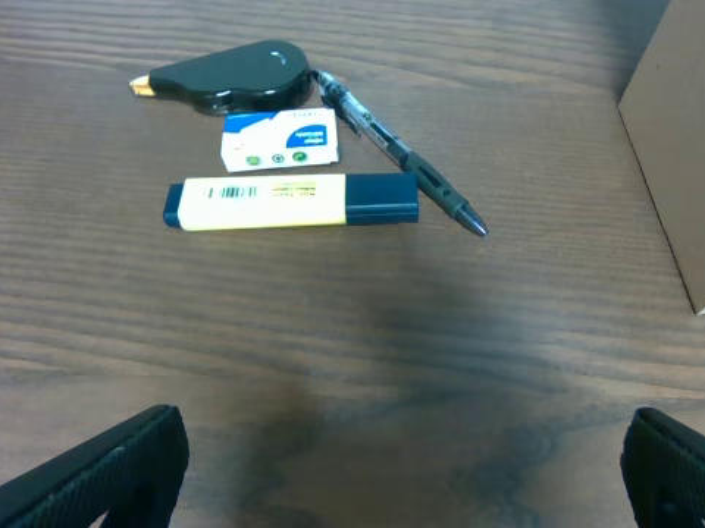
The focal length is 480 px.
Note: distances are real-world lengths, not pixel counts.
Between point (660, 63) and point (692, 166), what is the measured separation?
58 mm

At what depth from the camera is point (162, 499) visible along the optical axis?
0.091m

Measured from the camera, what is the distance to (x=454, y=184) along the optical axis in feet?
0.781

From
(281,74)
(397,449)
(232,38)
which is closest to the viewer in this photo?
(397,449)

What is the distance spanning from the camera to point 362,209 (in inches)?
8.48

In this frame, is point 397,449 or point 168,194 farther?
point 168,194

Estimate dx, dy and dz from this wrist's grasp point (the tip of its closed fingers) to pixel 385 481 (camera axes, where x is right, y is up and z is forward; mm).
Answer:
(3, -45, 76)

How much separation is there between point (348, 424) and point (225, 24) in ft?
0.873

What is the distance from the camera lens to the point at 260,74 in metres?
0.262

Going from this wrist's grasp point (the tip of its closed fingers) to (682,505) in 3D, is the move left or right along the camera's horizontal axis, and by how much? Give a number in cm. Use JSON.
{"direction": "right", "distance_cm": 4.5}

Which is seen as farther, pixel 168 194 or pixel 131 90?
pixel 131 90

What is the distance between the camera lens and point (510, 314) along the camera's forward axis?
200 mm

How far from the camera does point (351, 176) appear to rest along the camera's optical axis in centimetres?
22.3

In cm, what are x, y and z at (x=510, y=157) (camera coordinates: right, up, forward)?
(8.4, 5.6, 24.5)

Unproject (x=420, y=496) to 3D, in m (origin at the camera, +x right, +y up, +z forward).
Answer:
(0.025, -0.083, 0.167)

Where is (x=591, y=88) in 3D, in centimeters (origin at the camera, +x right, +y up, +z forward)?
(14.2, 10.5, 27.0)

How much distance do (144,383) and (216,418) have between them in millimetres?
33

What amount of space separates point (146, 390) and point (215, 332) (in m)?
0.033

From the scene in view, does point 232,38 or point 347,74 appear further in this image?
point 232,38

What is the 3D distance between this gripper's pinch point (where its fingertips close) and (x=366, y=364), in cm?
9.9

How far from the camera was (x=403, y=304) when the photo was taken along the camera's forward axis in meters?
0.206

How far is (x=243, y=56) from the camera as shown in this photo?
0.270 meters

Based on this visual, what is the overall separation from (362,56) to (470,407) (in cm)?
21.9

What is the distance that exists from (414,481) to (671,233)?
0.164 metres

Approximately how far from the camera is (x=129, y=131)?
0.883ft

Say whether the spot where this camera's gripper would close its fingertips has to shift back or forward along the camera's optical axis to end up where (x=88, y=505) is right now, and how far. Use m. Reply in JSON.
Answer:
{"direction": "back", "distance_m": 0.023}

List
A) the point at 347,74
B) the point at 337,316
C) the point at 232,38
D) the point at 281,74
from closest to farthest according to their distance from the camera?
the point at 337,316, the point at 281,74, the point at 347,74, the point at 232,38
